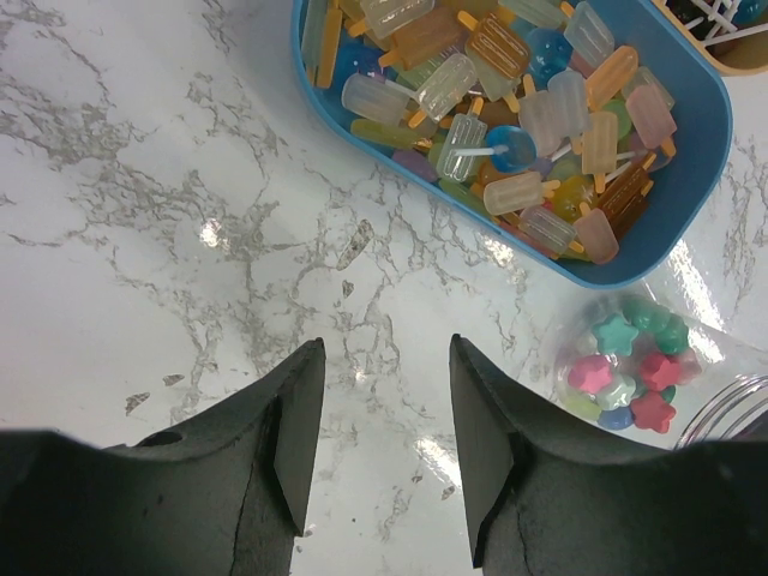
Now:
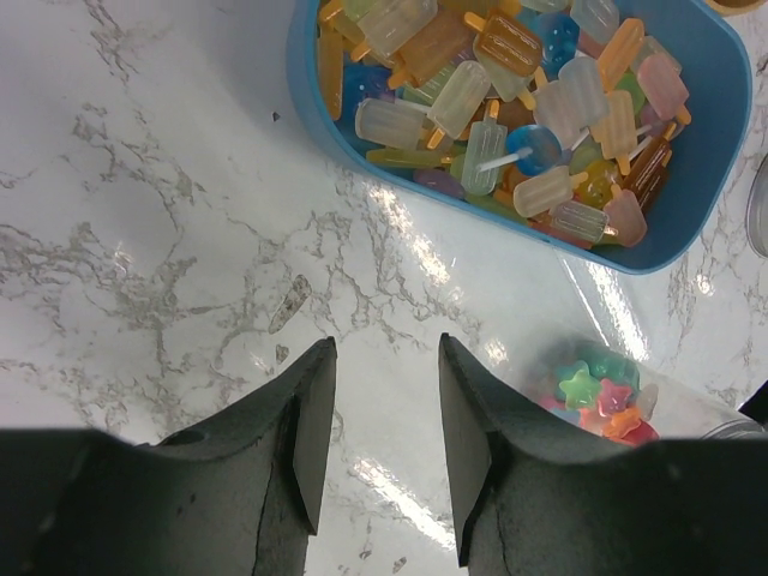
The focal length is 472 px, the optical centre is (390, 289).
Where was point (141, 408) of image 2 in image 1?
[232, 328]
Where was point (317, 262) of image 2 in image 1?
[379, 208]
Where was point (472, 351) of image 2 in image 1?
[519, 297]
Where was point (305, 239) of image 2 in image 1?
[369, 188]
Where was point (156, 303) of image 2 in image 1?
[246, 239]
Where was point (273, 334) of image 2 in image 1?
[340, 271]
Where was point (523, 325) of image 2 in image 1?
hidden
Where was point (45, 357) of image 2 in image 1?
[162, 279]
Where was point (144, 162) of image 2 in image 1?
[240, 120]
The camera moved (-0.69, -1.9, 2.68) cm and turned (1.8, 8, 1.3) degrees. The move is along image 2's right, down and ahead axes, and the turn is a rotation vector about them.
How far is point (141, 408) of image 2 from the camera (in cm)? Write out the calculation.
In image 1: (232, 328)
Lens distortion: small
Without the rotation = (232, 328) rotated by (-1.8, -8, -1.3) degrees = (155, 350)
Disparity in y = 350 - 408 = -58 px
Pixels from centre = 350 - 289 = 61 px
Depth = (focal length * move down - pixels from centre * move ahead) / disparity = (472 * (-1.9) - 61 * 2.68) / (-58) = (-896.8 - 163.48) / (-58) = -1060.28 / (-58) = 18.3 cm
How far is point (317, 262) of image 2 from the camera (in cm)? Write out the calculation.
In image 1: (379, 208)
Lens distortion: small
Without the rotation = (379, 208) rotated by (-1.8, -8, -1.3) degrees = (311, 223)
Disparity in y = 223 - 262 = -39 px
Pixels from centre = 223 - 289 = -66 px
Depth = (focal length * move down - pixels from centre * move ahead) / disparity = (472 * (-1.9) - (-66) * 2.68) / (-39) = (-896.8 - (-176.88)) / (-39) = -719.92 / (-39) = 18.5 cm
